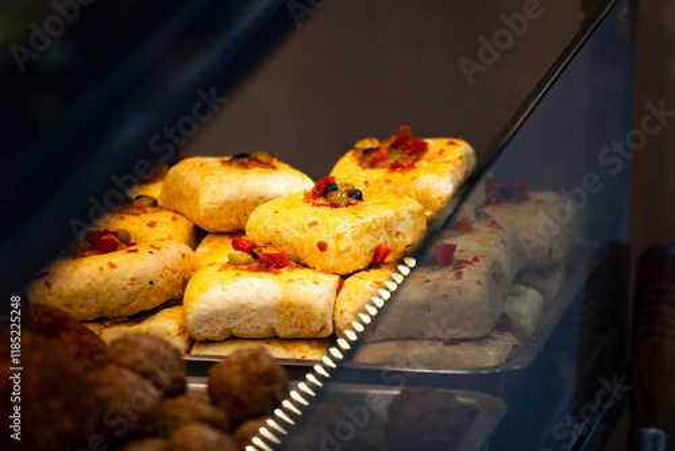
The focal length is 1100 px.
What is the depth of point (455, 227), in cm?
59.2
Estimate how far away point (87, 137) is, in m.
0.390
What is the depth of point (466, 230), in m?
0.605
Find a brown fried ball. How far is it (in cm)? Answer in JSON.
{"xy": [247, 385], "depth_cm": 51.8}
